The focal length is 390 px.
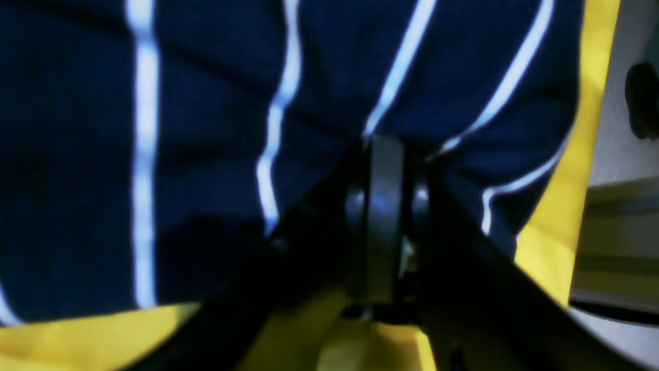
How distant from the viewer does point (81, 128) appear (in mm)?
105

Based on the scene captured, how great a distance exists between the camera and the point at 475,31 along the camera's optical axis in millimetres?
112

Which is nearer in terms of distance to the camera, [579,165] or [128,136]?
[128,136]

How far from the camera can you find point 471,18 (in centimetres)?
11.2

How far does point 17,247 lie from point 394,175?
0.305 feet

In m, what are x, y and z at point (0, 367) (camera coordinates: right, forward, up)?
(-0.080, 0.103, -0.045)

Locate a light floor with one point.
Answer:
(616,136)

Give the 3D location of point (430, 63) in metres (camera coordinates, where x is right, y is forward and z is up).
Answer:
(0.030, 0.112, 0.036)

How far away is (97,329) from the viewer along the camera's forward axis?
0.106m

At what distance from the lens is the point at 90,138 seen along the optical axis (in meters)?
0.105

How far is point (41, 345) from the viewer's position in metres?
0.104

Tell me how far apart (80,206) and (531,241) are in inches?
5.60

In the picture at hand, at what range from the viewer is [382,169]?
0.096m

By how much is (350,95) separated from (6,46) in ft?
0.275

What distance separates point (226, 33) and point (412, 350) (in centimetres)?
10.7

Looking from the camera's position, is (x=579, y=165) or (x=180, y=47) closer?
(x=180, y=47)

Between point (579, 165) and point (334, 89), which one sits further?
point (579, 165)

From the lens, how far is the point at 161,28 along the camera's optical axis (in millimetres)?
107
